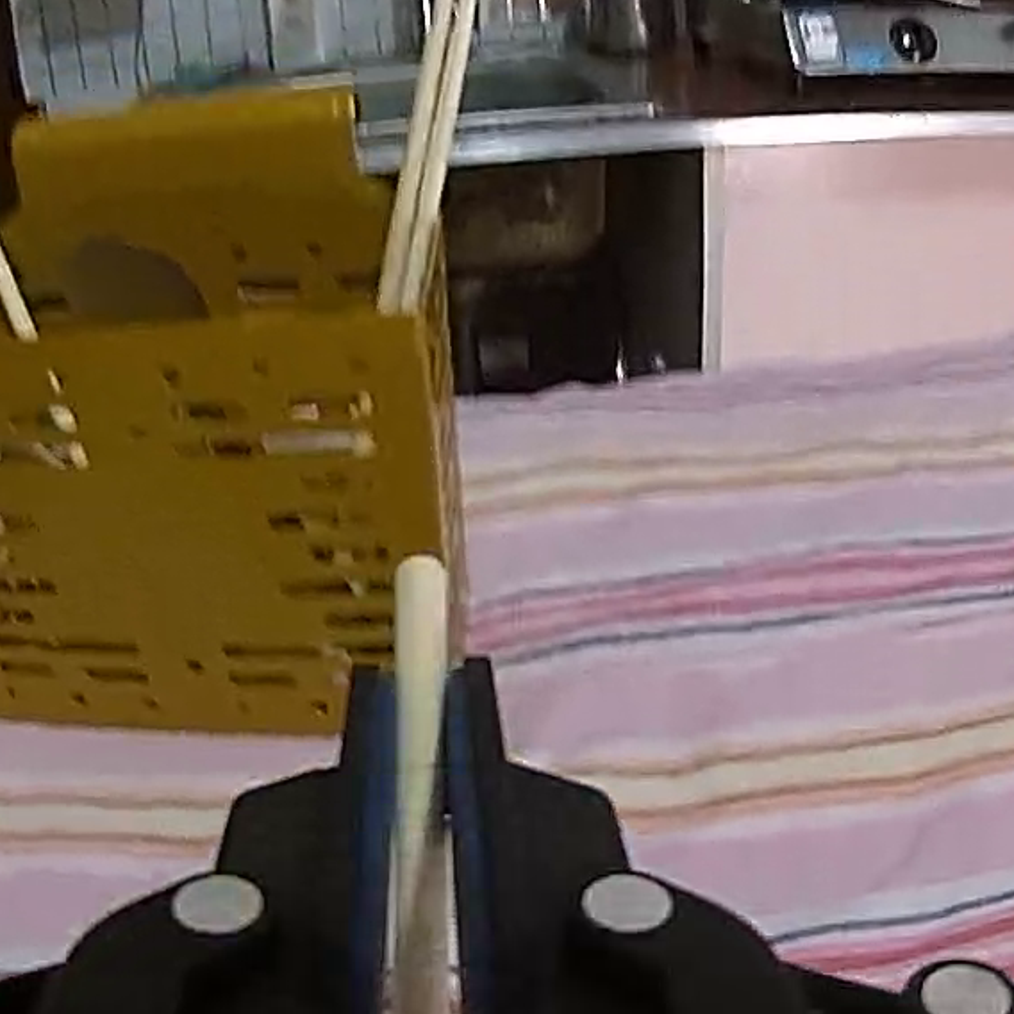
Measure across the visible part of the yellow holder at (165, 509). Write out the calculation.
Real span ≈ 18.1 cm
Opposite edges: (133, 108), (178, 728)
Span in the image = √((178 − 133)² + (728 − 108)²) = 622 px
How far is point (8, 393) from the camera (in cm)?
26.2
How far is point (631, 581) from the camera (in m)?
0.346
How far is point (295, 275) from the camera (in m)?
0.324
